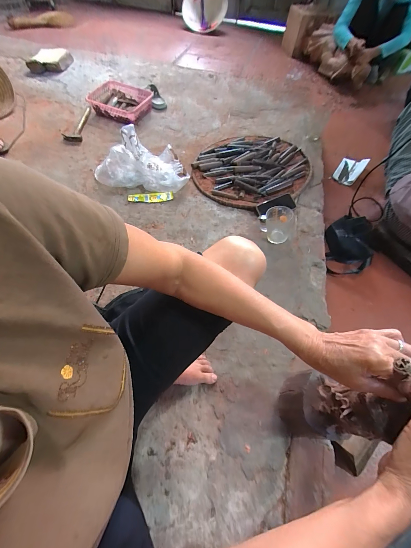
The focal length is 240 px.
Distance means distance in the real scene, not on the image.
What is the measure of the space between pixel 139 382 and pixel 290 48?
2.251m

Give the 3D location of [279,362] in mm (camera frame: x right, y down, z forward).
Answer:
(191, 229, 620)

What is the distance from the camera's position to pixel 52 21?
1488 millimetres

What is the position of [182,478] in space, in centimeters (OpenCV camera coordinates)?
(-4.9, 43.5, 51.2)

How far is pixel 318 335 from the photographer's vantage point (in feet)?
1.076

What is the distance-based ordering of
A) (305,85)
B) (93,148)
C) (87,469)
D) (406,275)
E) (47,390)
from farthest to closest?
(305,85) > (93,148) > (406,275) > (87,469) > (47,390)

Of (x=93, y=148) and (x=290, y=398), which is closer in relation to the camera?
(x=290, y=398)

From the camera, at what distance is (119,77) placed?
1.357 metres

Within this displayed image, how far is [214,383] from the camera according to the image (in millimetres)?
612

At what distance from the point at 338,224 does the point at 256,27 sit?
1.666 meters

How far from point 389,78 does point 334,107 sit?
541 millimetres

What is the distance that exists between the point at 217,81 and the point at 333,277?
1.366 metres

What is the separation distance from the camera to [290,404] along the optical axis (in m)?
0.498

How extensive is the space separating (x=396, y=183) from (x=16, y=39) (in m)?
2.205

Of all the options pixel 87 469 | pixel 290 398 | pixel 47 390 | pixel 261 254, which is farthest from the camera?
pixel 290 398

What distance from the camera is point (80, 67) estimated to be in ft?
4.646

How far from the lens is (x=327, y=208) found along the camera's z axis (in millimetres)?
1091

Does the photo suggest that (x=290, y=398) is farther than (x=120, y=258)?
Yes

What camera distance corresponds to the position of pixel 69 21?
1.465 metres

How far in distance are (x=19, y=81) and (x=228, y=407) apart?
1920 mm

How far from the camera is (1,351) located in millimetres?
158

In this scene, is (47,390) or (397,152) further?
(397,152)

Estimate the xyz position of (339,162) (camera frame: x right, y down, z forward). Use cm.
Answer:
(62.4, -51.8, 112.0)
